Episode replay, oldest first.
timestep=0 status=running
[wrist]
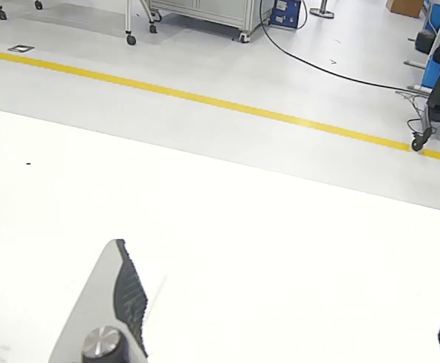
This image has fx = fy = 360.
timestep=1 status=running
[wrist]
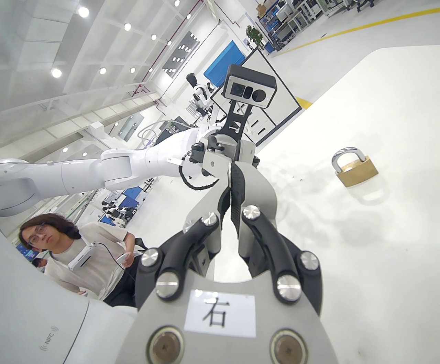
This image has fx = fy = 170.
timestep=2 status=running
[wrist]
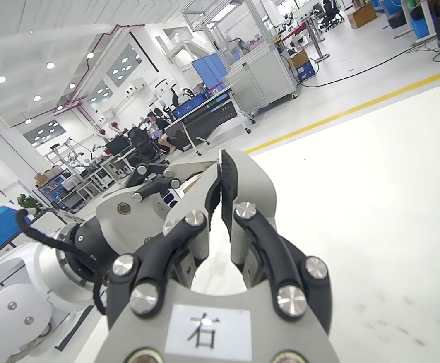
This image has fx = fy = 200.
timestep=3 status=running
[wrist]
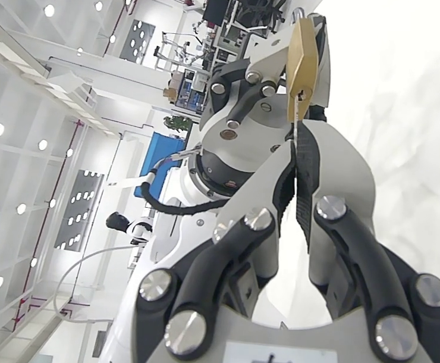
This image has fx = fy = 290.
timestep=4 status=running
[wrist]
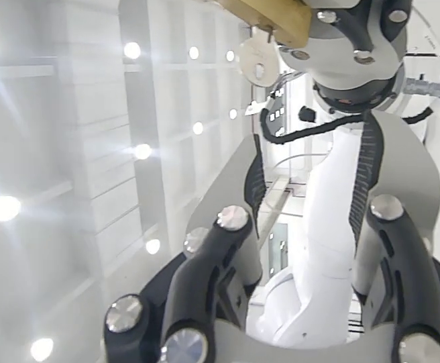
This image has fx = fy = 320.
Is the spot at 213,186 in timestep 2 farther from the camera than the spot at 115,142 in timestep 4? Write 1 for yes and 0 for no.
0
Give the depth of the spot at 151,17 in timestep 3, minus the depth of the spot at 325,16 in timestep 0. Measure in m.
1.6m.
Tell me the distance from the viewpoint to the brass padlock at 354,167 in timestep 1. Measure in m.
0.2m.
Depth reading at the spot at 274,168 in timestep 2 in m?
0.5m.
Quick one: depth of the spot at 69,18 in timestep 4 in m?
3.6m.
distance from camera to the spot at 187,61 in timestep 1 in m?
5.3m.
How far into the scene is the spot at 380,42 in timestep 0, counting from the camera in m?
3.4m.
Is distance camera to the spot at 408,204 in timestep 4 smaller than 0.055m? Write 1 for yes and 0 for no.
0
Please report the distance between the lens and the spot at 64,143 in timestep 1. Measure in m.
3.8m.
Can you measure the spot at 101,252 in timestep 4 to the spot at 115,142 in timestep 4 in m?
1.4m.
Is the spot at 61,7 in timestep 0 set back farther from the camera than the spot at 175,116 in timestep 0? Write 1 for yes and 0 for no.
1
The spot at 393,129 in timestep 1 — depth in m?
0.2m.
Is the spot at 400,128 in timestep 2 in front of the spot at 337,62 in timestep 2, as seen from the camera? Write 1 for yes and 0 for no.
1
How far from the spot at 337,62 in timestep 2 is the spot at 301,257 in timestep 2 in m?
3.8m.
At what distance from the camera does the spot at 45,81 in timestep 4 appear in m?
3.7m.
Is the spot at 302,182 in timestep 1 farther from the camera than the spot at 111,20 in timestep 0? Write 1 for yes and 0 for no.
0
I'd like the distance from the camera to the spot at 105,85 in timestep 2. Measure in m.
5.4m.
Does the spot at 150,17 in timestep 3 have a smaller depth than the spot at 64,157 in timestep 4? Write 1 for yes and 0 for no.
0
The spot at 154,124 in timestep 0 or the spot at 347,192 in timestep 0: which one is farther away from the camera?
The spot at 154,124 in timestep 0.
